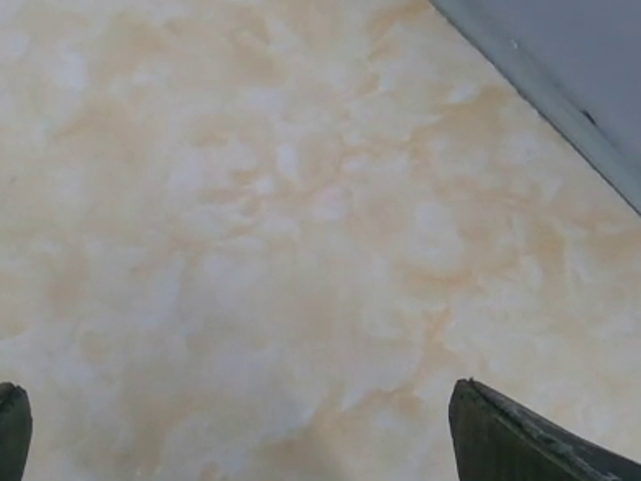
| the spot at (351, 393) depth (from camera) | 21.4 cm. |
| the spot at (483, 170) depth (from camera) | 26.7 cm. |
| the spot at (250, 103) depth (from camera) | 26.0 cm. |
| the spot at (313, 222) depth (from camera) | 24.1 cm. |
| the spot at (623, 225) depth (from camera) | 26.9 cm. |
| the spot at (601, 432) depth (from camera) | 22.6 cm. |
